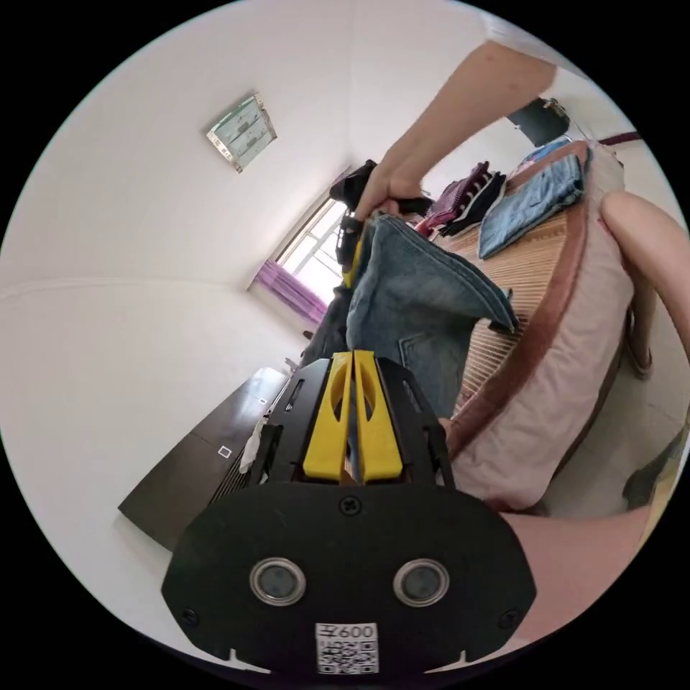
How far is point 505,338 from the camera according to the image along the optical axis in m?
0.482
